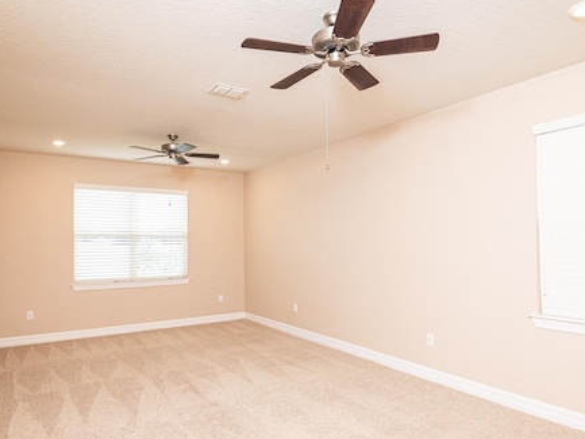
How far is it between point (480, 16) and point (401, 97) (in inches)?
50.7

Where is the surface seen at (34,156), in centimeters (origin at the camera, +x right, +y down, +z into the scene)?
(-365, -89, 561)

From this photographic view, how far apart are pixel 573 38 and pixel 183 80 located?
2.74 m

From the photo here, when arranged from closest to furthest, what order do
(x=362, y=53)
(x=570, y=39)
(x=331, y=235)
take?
(x=362, y=53)
(x=570, y=39)
(x=331, y=235)

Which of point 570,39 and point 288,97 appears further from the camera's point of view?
point 288,97

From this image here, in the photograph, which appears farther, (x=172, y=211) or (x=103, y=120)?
(x=172, y=211)

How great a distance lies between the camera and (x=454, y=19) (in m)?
2.49

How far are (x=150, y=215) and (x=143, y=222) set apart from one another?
0.51 feet

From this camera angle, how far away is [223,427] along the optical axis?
117 inches

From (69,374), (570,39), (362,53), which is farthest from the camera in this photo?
(69,374)

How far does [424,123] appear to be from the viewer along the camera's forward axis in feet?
13.9

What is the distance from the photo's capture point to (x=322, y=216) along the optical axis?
560cm

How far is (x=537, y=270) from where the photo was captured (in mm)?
3334

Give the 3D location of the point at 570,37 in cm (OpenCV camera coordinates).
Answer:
(178, -116, 274)

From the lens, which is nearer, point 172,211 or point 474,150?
point 474,150

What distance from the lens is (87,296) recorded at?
231 inches

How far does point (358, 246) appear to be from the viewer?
16.3 ft

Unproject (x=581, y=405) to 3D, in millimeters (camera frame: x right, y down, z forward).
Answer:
(2112, 1371, 3003)

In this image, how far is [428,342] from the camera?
410 centimetres

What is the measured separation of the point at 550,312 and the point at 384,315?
172 cm

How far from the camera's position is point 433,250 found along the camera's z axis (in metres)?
4.12

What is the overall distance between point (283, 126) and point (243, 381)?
277 cm

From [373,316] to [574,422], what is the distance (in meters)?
2.09
